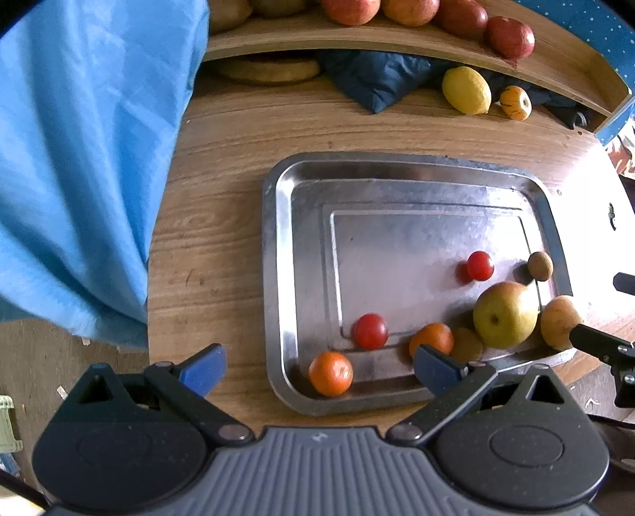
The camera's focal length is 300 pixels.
Out of the spot at 497,241 and the steel tray at pixel 274,254, which one is the farther away?
the spot at 497,241

Give the 3D distance separating the small orange at pixel 330,374 and the steel tray at pixel 274,254. (in cm) No need to be exact. Don't use digits.
nine centimetres

Give me the direct distance from the spot at 401,222 to the spot at 548,213. (in cm) No need to be exact. Don't use digits.
eighteen centimetres

I'm checking: the small orange at pixel 330,374 further than 7 centimetres from the camera?
yes

Camera-to-spot at 401,222 range in cm? No need to be exact. Don't use digits.
twenty-four centimetres

